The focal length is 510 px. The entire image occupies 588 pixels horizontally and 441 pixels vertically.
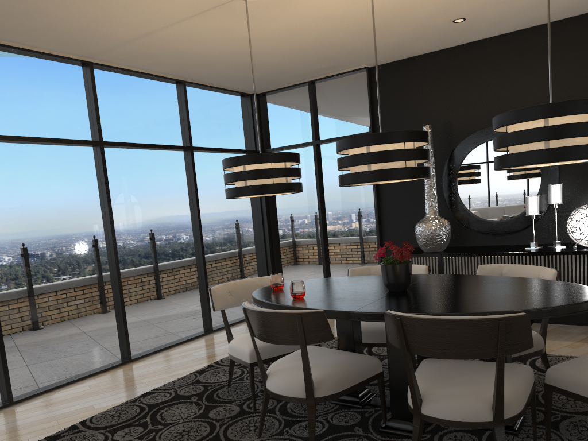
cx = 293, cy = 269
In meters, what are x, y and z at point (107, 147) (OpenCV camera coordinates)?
(-1.71, -1.11, 4.64)

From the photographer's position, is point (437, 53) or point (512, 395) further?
point (437, 53)

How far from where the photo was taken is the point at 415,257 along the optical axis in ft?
16.0

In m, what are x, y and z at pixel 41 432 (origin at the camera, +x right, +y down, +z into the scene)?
(-1.66, 1.08, 3.33)

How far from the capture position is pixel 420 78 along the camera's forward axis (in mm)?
5182

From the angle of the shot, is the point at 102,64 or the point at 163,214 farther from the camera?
the point at 163,214

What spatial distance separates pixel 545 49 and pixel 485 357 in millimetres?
3632

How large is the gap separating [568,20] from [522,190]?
58.5 inches

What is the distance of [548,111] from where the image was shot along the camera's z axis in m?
2.25

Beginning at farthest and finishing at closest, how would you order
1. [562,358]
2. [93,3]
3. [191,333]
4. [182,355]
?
1. [191,333]
2. [182,355]
3. [562,358]
4. [93,3]

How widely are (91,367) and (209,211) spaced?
2123mm

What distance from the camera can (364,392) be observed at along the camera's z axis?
3317 millimetres

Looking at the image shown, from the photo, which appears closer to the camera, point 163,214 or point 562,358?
point 562,358

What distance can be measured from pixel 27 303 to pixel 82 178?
3.82ft

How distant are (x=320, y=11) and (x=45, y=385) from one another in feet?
12.0

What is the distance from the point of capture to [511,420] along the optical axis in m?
2.23

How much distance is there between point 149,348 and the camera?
503 centimetres

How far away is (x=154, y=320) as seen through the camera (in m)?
5.07

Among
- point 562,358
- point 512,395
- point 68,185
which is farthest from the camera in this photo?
point 68,185

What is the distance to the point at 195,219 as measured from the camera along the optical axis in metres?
5.52

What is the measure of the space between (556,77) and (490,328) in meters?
3.46

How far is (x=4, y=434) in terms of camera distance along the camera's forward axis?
3.36 meters

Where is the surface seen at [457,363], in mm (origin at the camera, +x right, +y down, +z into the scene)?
(847, 488, 2627)
